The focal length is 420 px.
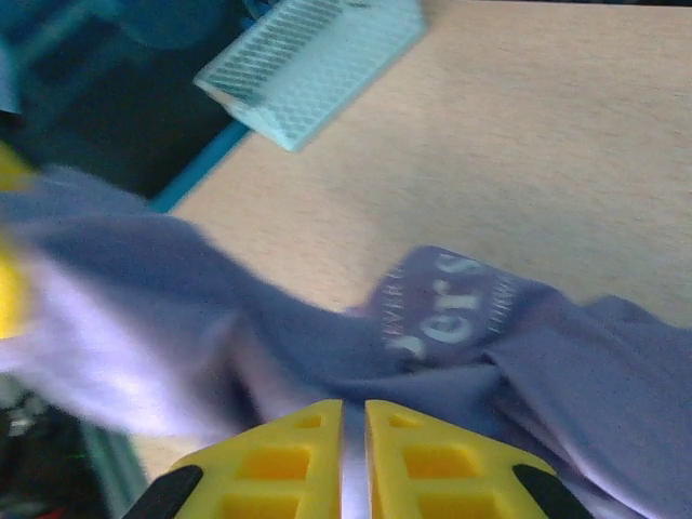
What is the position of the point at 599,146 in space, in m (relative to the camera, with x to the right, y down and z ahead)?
(0.230, -0.107, 0.383)

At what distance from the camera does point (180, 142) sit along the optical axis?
668 millimetres

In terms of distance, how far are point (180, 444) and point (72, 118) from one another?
45.5cm

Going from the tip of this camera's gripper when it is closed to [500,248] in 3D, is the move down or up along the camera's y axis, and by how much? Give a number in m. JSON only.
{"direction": "up", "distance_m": 0.048}

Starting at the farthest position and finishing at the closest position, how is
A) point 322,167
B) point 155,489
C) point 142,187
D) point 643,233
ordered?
point 142,187
point 322,167
point 643,233
point 155,489

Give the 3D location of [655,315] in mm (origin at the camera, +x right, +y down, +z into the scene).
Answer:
(214, 36, 291)

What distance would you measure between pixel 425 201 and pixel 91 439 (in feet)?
1.403

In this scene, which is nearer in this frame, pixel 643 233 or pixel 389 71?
pixel 643 233

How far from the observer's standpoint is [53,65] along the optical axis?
525 millimetres

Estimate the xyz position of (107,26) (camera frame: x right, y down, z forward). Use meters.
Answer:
(-0.311, -0.308, 0.543)

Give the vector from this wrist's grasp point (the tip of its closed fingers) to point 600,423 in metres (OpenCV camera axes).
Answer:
(0.134, 0.051, 0.132)

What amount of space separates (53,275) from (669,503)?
0.256m

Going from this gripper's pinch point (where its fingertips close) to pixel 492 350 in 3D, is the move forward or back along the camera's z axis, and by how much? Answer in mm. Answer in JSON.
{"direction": "forward", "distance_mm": 176}

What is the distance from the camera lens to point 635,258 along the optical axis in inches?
12.51

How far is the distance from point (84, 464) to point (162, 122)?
46.9 cm

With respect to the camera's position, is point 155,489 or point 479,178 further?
point 479,178

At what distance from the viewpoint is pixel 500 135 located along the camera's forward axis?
43.9cm

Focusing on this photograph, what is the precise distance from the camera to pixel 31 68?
514 mm

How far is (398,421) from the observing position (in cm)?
8.1

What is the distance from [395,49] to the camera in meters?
0.583

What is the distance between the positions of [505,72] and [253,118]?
0.317 m

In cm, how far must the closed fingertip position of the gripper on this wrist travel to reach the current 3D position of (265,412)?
3.8

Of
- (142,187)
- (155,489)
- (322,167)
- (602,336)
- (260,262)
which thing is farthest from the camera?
(142,187)

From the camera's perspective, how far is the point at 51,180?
0.104 meters

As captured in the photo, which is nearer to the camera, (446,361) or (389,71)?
(446,361)

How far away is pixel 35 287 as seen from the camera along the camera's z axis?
7.8cm

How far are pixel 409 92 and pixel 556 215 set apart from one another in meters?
0.271
